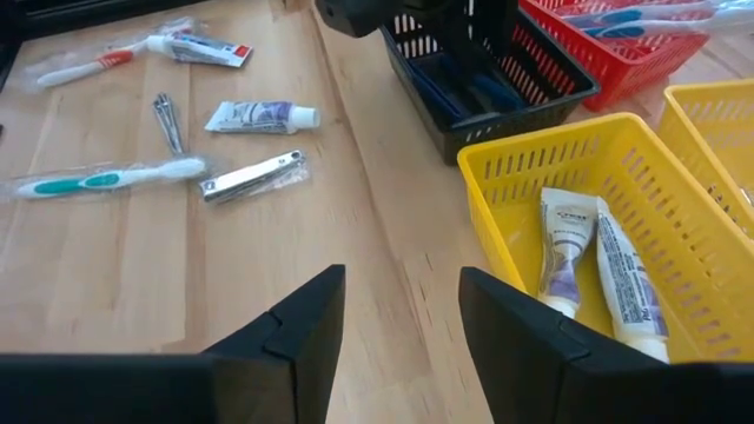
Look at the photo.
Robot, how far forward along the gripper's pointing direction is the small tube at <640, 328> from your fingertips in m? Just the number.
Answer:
0.06
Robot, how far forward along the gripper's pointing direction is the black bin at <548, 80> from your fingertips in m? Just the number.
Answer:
0.21
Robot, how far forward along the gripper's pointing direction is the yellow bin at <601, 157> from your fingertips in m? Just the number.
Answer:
0.14
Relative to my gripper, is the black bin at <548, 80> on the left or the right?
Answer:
right
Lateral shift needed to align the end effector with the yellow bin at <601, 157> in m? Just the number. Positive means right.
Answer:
0.13
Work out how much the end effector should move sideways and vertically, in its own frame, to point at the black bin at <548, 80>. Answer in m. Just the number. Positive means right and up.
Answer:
[0.12, 0.05]
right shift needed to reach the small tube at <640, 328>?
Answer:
Yes
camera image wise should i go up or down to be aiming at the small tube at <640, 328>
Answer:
down
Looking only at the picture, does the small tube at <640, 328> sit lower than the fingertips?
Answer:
Yes
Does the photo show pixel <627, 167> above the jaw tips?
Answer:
Yes
